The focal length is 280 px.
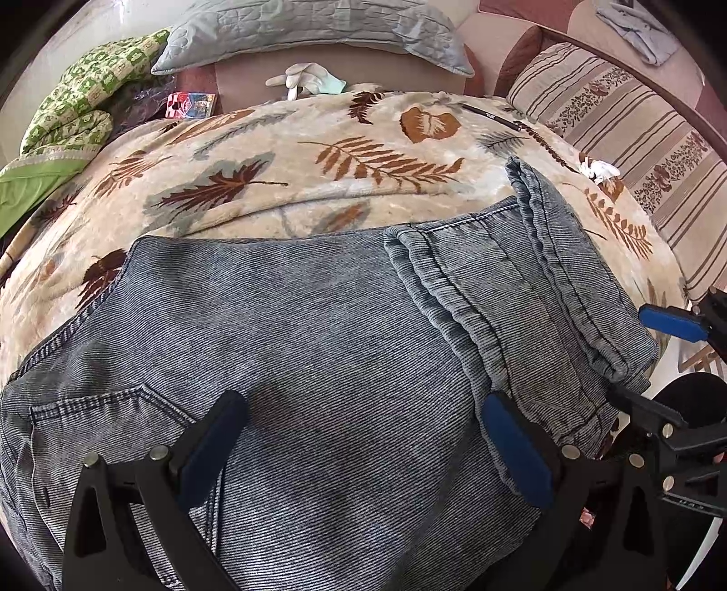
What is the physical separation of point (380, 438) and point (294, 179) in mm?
226

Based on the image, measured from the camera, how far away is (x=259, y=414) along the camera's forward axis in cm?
11.0

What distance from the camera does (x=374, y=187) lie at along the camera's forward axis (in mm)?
215

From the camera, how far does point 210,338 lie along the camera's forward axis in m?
0.123

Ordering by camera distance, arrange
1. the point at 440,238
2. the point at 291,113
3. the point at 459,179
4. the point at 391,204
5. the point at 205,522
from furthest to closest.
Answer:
1. the point at 291,113
2. the point at 459,179
3. the point at 391,204
4. the point at 440,238
5. the point at 205,522

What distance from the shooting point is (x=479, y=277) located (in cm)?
14.6

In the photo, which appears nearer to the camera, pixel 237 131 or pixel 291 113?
pixel 237 131

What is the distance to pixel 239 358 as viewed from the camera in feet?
0.401

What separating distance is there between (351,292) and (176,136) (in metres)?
0.477

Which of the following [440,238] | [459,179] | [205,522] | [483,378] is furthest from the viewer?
[459,179]

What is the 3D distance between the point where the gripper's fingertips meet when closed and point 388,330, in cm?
3.0

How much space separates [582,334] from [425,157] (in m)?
0.253

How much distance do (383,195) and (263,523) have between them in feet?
0.771

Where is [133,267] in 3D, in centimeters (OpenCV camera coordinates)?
(-14.1, -2.7, 12.6)

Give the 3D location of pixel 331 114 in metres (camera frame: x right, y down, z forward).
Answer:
(-0.048, -0.304, 0.347)

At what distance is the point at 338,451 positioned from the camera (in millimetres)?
103

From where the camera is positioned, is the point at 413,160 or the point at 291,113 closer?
the point at 413,160

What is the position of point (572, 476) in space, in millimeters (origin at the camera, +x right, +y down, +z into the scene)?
(61, 47, 53)

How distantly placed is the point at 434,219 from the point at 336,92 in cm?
47.1

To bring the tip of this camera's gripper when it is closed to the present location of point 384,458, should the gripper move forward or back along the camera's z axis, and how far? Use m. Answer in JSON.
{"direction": "back", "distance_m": 0.029}

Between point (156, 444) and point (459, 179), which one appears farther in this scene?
point (459, 179)

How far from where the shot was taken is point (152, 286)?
0.125m

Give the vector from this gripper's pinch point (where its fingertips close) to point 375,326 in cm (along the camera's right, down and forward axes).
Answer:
(0.6, -2.8, 0.8)

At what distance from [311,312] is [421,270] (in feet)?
0.209

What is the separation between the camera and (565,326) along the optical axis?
0.137m

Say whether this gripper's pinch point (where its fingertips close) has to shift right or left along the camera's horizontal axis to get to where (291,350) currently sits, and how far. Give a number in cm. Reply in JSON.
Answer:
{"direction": "left", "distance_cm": 3.4}

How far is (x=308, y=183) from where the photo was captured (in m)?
0.229
